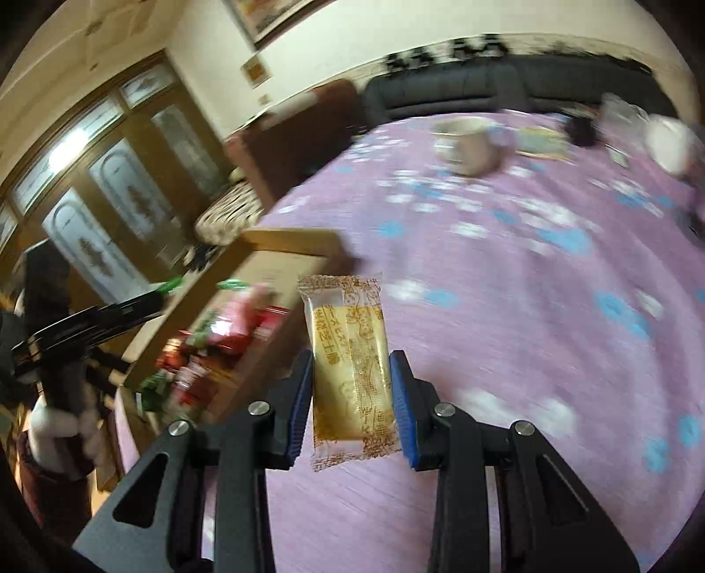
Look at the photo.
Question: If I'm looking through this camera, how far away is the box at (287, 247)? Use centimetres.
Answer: 33.4 cm

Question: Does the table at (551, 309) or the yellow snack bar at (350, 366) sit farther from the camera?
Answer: the table

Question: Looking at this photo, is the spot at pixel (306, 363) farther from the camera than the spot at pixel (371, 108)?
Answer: no

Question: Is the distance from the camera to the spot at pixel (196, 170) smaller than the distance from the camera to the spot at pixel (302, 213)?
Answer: no

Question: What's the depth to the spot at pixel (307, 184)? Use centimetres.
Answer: 48.9 cm

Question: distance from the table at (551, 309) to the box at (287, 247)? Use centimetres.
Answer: 29.4 cm

